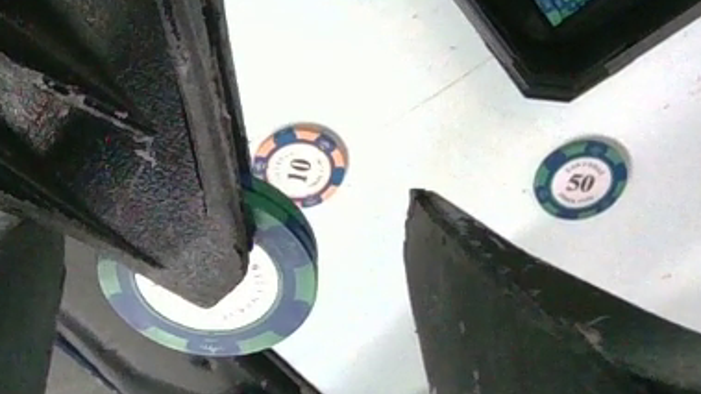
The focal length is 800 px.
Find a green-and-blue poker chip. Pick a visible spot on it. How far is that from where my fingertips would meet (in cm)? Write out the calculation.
Where the fingertips would meet: pixel (232, 204), depth ~ 14.9 cm
Green-and-blue poker chip: pixel (579, 174), depth ~ 34.9 cm
Forward = object depth - fingertip depth = 34.9 - 14.9 = 20.0 cm
Right of the fingertips ~ 15.2 cm
Down from the fingertips ~ 1.0 cm
Straight-line distance = sqrt(forward**2 + right**2 + down**2) = sqrt(20.0**2 + 15.2**2 + 1.0**2) = 25.1 cm
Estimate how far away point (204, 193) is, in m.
0.123
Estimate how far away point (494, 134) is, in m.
0.342
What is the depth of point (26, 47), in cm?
10.9
